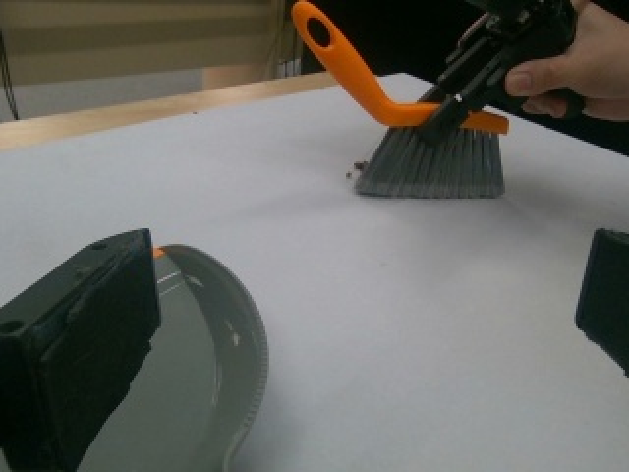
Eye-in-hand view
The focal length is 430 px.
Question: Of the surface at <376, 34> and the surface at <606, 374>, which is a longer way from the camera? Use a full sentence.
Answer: Looking at the surface at <376, 34> and the surface at <606, 374>, the one further back is the surface at <376, 34>.

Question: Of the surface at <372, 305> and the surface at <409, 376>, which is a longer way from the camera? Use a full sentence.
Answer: Looking at the surface at <372, 305> and the surface at <409, 376>, the one further back is the surface at <372, 305>.

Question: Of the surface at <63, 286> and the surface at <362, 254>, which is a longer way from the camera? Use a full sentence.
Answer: Looking at the surface at <63, 286> and the surface at <362, 254>, the one further back is the surface at <362, 254>.

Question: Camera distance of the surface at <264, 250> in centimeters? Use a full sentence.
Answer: The camera is separated from the surface at <264, 250> by 29.1 centimeters.

